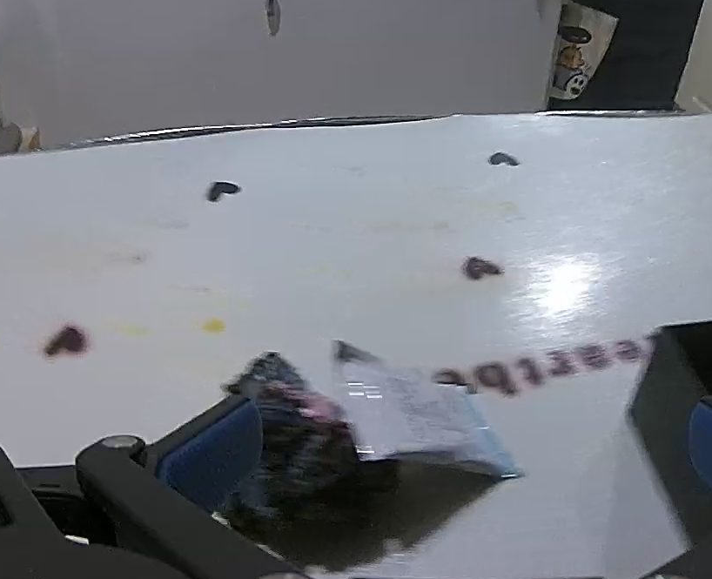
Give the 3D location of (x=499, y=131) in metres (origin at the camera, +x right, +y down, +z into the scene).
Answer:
(0.142, -0.160, 0.629)

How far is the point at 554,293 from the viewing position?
1.430 ft

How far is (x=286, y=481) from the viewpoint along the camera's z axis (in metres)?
0.278

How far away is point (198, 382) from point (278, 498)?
0.116 m

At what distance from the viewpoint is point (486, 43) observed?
47.73 inches

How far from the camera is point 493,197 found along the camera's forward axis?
533 millimetres

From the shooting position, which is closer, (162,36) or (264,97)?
(162,36)

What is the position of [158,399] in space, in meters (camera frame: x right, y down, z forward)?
(-0.115, 0.063, 0.359)

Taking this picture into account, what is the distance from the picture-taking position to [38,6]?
3.301 feet

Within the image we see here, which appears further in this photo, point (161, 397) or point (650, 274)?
point (650, 274)

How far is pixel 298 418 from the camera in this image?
0.955 ft

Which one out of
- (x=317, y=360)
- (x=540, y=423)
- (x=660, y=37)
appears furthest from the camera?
(x=660, y=37)

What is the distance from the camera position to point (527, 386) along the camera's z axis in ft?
1.216

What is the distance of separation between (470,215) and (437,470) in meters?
0.246

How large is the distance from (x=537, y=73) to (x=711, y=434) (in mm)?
1291

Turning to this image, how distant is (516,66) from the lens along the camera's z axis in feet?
4.115

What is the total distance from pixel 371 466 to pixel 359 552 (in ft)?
0.148

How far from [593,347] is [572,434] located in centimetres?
7.6

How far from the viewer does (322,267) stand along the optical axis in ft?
1.494

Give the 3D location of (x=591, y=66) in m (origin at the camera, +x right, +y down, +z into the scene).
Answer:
(0.513, -0.497, 1.312)

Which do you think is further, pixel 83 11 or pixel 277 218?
pixel 83 11

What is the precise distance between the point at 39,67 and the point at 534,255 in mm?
1034

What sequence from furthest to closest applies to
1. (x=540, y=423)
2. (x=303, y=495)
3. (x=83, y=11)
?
1. (x=83, y=11)
2. (x=540, y=423)
3. (x=303, y=495)
